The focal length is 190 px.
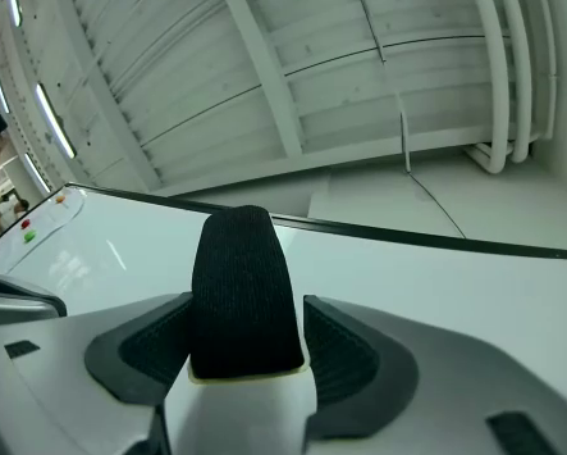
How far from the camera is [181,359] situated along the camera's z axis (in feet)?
0.289

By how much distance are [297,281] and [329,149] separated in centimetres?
111.7

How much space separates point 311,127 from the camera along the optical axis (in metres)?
1.227

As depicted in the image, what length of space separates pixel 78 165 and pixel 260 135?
11.275ft

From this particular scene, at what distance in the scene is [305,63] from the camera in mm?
948

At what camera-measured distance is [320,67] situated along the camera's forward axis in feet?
3.112

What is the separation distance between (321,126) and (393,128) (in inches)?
18.76

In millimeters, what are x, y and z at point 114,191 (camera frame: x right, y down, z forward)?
(-354, -66, 310)

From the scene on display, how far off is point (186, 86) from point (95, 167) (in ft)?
7.850

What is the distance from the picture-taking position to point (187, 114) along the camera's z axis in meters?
1.313

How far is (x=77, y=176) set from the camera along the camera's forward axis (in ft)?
6.973

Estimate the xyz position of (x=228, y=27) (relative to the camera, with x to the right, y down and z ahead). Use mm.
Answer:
(-306, -1287, 825)

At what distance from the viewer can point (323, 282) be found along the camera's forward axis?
182mm

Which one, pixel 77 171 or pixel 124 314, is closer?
pixel 124 314

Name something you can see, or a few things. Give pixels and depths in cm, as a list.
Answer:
- black eraser [243, 290]: 10.0 cm

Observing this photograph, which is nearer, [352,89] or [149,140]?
[352,89]

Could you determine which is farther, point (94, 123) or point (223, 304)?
point (94, 123)

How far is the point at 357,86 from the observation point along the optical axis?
0.987 m
